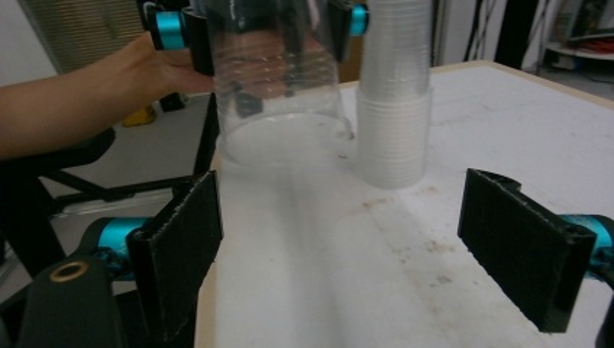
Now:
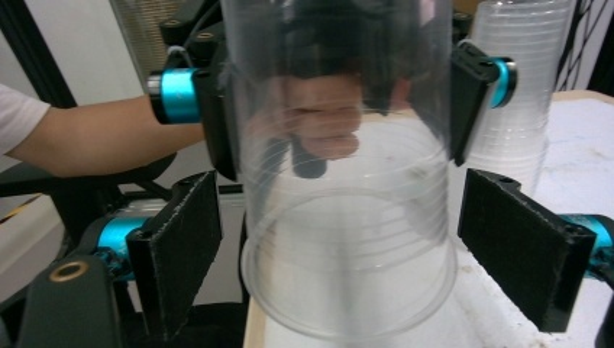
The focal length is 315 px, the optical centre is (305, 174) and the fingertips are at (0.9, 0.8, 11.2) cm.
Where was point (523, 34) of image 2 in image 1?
[404, 0]
